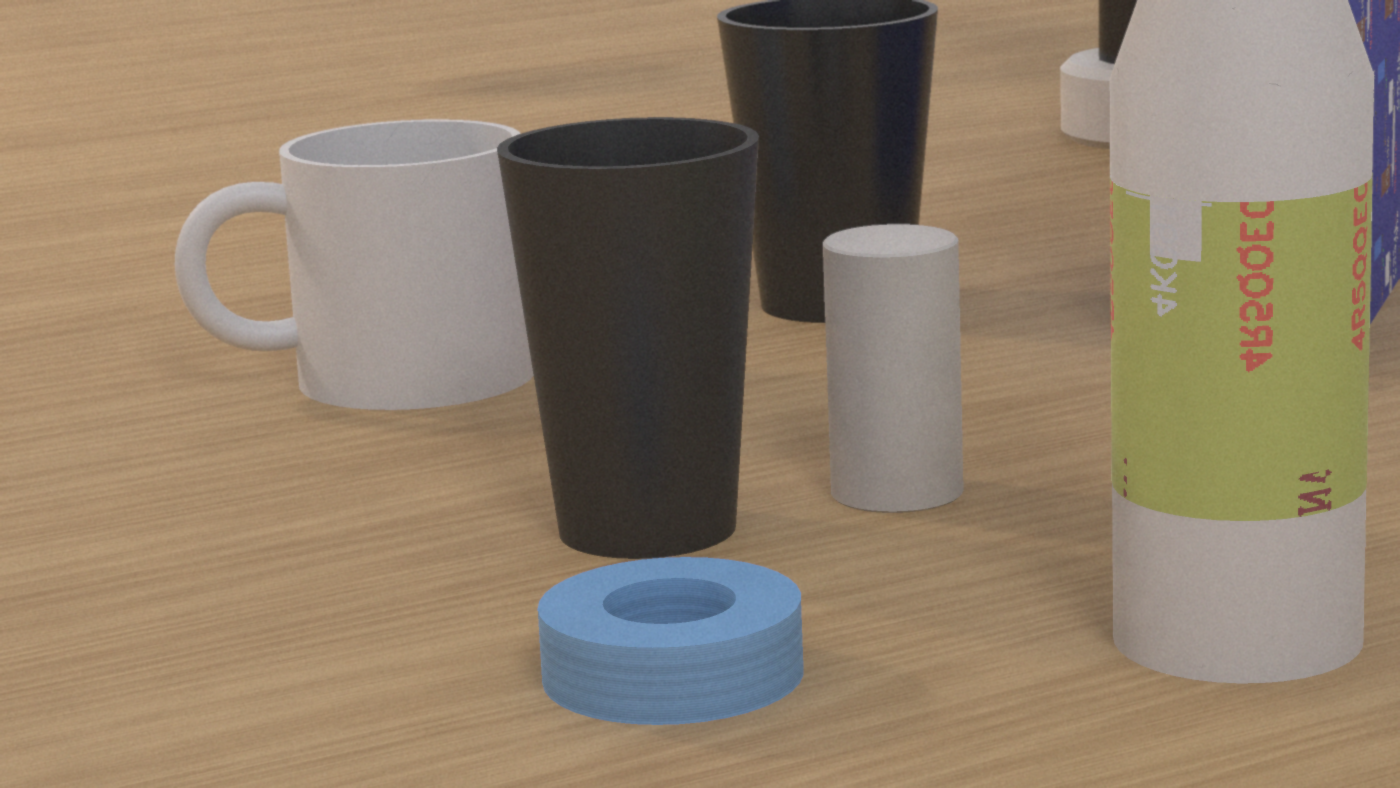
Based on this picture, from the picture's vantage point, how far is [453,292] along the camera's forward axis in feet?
3.096

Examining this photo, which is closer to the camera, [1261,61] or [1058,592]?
[1261,61]

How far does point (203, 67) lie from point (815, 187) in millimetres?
692

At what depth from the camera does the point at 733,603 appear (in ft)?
2.348

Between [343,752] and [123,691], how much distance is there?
0.241 feet

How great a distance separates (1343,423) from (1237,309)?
4.0 cm

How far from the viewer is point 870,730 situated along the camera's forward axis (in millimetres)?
677

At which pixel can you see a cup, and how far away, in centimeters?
(637,322), 77.5 centimeters

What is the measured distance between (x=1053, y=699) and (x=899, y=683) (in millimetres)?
38

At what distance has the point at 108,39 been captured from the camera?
1735 millimetres

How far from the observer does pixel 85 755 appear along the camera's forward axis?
0.683m

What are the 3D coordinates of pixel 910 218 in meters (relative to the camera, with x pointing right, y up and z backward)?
(0.073, 0.061, -1.032)

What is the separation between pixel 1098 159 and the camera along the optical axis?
1280 millimetres

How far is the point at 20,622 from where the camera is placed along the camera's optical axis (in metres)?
0.772

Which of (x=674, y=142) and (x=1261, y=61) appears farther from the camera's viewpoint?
(x=674, y=142)

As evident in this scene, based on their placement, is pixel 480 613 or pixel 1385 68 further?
pixel 1385 68

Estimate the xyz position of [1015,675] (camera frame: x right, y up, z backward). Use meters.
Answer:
(0.075, -0.067, -0.706)

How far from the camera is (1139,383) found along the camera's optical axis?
0.689 meters
